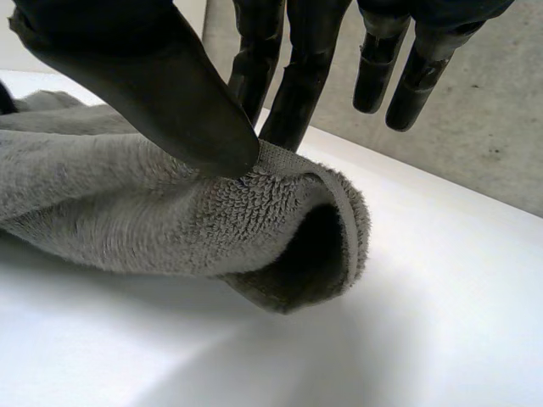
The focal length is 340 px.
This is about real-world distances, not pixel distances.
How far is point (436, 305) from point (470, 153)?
420 mm

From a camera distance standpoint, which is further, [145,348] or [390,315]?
[390,315]

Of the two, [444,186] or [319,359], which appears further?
[444,186]

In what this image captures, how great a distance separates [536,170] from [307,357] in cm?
55.3

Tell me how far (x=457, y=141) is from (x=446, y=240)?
293mm

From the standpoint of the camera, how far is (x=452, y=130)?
607 millimetres

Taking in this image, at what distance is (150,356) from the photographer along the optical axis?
0.188 meters

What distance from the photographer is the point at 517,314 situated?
30.3 cm

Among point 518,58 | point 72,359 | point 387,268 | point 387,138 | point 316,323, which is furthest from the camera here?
point 387,138

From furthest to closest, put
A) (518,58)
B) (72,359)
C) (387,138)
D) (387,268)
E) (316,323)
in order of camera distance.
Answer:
(387,138) > (518,58) > (387,268) > (316,323) > (72,359)

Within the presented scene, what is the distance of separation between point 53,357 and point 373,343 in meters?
0.195

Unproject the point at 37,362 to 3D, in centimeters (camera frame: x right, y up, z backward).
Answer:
(-11.8, -8.3, -16.9)

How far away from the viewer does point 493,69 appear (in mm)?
551

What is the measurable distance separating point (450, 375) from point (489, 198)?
0.456m

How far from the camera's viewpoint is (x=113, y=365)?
0.178 meters

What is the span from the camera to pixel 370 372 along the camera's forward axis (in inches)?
8.29

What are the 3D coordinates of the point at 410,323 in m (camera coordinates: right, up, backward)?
(0.109, -0.095, -0.257)

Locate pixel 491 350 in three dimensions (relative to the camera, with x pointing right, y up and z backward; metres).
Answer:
(0.170, -0.114, -0.252)

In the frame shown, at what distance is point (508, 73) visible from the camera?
53.9cm

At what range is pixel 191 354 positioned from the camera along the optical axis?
0.633 feet

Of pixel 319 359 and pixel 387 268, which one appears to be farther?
pixel 387 268

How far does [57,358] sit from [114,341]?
28mm

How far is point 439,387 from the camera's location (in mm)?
214
